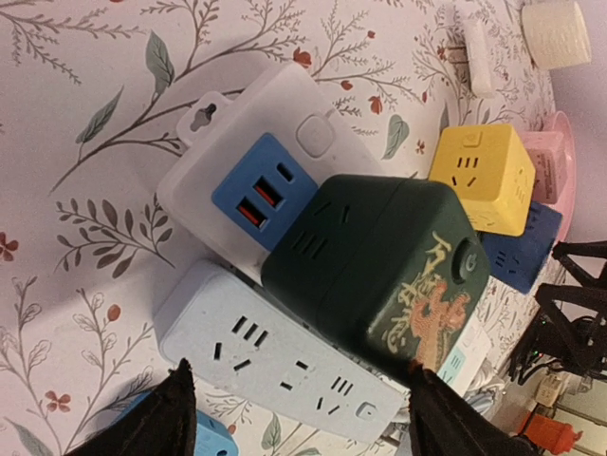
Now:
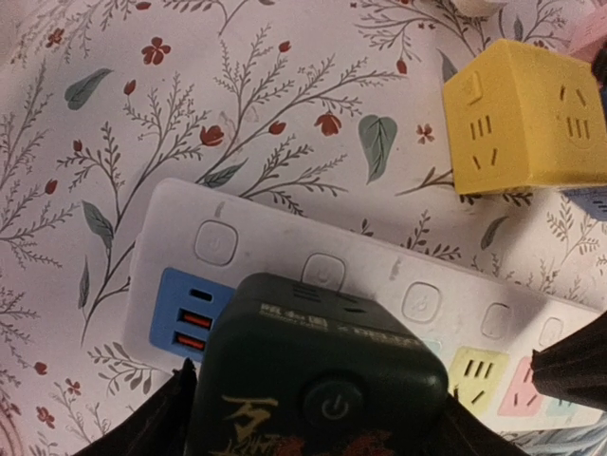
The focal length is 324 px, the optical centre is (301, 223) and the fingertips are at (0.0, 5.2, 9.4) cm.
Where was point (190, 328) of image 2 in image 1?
[259, 199]
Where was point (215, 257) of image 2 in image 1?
[311, 147]
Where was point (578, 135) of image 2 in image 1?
[518, 197]
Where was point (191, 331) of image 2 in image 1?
[259, 202]
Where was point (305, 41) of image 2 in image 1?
[383, 40]
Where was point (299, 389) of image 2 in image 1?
[459, 244]
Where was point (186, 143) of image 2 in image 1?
[280, 50]
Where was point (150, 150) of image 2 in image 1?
[248, 33]
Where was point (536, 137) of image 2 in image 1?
[505, 183]
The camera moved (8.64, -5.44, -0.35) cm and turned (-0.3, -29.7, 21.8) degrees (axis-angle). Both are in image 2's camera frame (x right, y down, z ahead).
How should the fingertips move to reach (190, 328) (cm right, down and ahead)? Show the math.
In image 1: (259, 199)
Lens distortion: noticeable, but triangulation still works here
Corrected for the turn = (259, 199) rotated by (0.3, 29.7, -21.8) degrees = (422, 181)
Disparity in x = 422 − 190 = 232 px
Pixels from centre = 422 − 301 = 121 px
Depth = (focal length × move right − pixels from centre × move ahead) ÷ disparity = (324 × 8.64 − 121 × (-0.35)) ÷ 232 = (2799.36 − (-42.35)) ÷ 232 = 2841.71 ÷ 232 = 12.2 cm
Right of the camera ≈ -4.5 cm
Down from the camera ≈ 4.2 cm
Offset = (right, down, depth) − fingertips = (-4.5, 4.2, 12.2) − (0.0, 5.2, 9.4) = (-4.5, -1.0, 2.8) cm
Between the fingers? no
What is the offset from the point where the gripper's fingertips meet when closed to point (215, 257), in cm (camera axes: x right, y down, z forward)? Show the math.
In image 1: (311, 147)
Lens distortion: small
Corrected for the turn = (311, 147) rotated by (0.3, 29.7, -21.8) degrees = (458, 101)
Disparity in x = 458 − 215 = 243 px
Pixels from centre = 458 − 301 = 157 px
Depth = (focal length × move right − pixels from centre × move ahead) ÷ disparity = (324 × 8.64 − 157 × (-0.35)) ÷ 243 = (2799.36 − (-54.95)) ÷ 243 = 2854.31 ÷ 243 = 11.7 cm
Right of the camera = (x − centre x) × depth ÷ focal length = (215 − 301) × 11.7 ÷ 324 = -3.1 cm
Down from the camera = (y − centre y) × depth ÷ focal length = (257 − 223) × 11.7 ÷ 324 = 1.2 cm
Offset = (right, down, depth) − fingertips = (-3.1, 1.2, 11.7) − (0.0, 5.2, 9.4) = (-3.1, -4.0, 2.3) cm
Between the fingers? no
